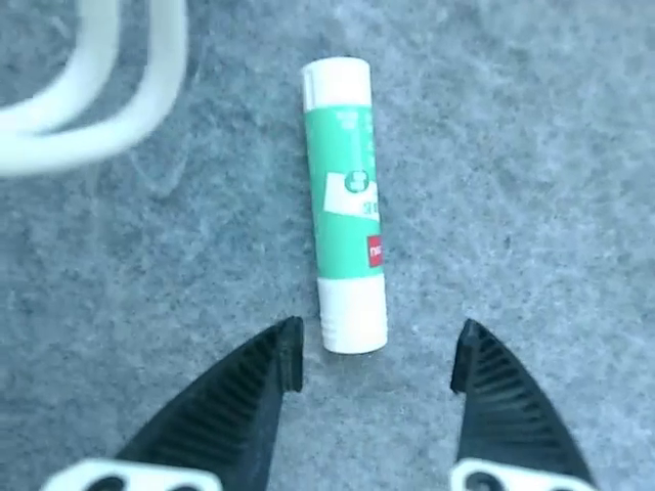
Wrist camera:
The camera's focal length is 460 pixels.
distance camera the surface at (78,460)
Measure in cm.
Close to 14.9 cm.
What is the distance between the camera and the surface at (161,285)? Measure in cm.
The surface at (161,285) sits about 14.6 cm away.
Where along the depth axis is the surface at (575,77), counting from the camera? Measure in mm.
About 148 mm from the camera.
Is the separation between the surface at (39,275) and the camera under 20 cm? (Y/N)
Y
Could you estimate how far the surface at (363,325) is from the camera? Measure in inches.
5.4 in from the camera.
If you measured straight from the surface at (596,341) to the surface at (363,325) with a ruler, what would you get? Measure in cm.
They're about 8.1 cm apart.
